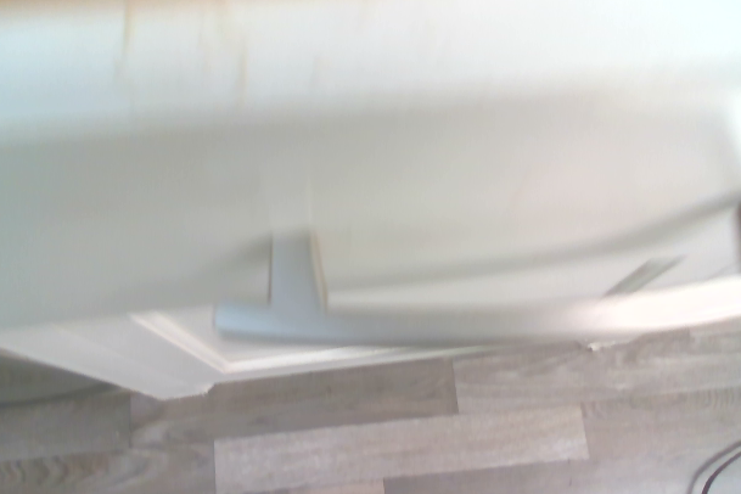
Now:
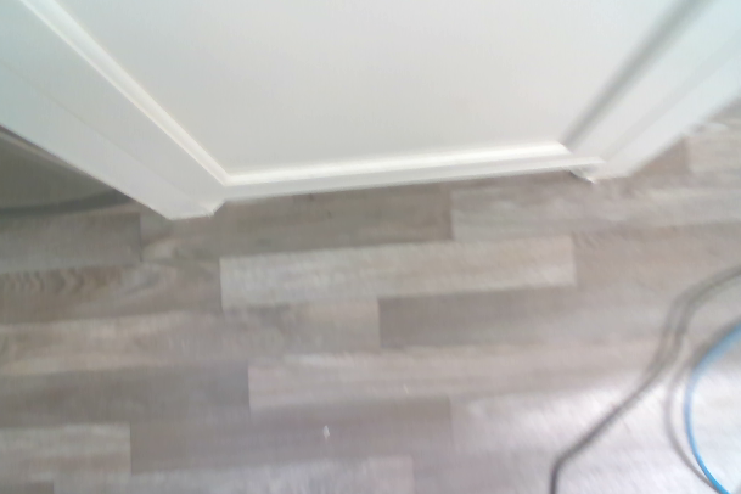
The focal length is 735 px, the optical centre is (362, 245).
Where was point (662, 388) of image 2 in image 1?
out of view
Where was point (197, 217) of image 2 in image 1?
[191, 396]
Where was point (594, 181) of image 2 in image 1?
[595, 348]
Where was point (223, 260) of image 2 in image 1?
[217, 443]
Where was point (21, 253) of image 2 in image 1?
[2, 441]
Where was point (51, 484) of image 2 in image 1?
out of view
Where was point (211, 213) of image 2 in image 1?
[205, 392]
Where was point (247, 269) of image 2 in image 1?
[243, 451]
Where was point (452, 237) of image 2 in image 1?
[457, 411]
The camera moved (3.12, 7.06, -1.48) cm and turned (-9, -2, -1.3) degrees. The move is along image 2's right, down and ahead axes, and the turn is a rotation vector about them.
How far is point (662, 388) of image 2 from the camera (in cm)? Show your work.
Match in image 1: out of view, so can't triangulate
Depth by eye ≈ 89.9 cm
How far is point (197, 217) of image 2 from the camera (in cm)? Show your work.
Match in image 1: (191, 396)
Lens distortion: small
Corrected for the turn = (191, 396) rotated by (9, 2, 1.3) degrees = (219, 274)
Parallax in y = 274 − 217 = 57 px
Pixels from centre = 274 − 245 = 29 px
Depth = (focal length × move down − pixels from centre × move ahead) ÷ parallax = (735 × 7.06 − 29 × (-1.48)) ÷ 57 = (5189.1 − (-42.92)) ÷ 57 = 5232.02 ÷ 57 = 91.8 cm
